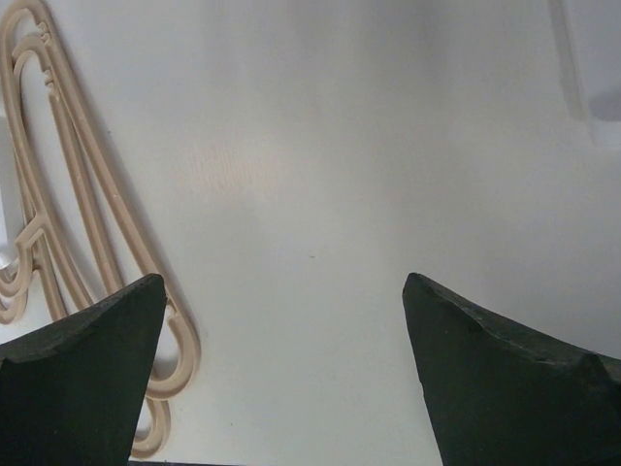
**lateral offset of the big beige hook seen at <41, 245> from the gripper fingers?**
Left by 0.245 m

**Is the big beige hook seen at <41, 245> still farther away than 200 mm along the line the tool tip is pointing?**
No

